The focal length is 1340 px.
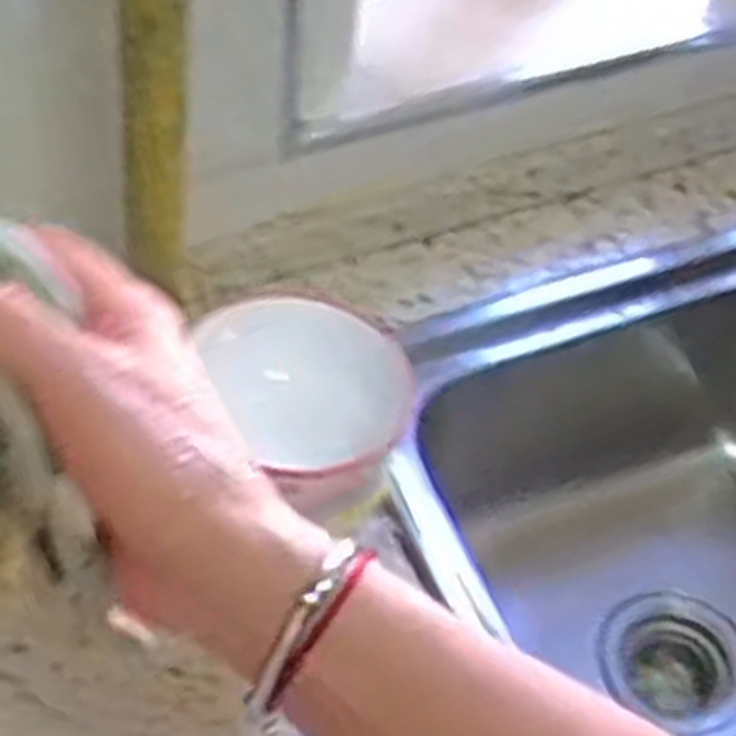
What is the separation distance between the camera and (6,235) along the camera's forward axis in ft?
1.251

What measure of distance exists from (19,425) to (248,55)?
1.454 feet

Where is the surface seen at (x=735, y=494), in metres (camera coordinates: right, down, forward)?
(0.281, 0.097, 1.037)

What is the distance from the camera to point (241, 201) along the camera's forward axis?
32.88 inches

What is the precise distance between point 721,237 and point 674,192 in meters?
0.048

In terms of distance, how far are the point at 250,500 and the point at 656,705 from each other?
2.479 ft

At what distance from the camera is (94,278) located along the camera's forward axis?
38.7 cm

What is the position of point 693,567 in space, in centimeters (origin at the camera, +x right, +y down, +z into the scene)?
(24.5, 15.0, 102.0)

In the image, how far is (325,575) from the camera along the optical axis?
358mm

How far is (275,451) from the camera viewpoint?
28.26 inches

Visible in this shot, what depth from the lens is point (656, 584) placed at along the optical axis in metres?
1.028

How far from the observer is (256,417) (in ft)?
2.350

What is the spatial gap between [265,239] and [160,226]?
198 mm

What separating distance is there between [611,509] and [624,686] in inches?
5.94

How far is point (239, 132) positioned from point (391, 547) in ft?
0.859

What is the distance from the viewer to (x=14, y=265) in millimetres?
381

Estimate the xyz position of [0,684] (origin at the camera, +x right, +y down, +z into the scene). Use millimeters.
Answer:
(-194, 167, 707)

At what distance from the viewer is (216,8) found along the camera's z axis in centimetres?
72.6
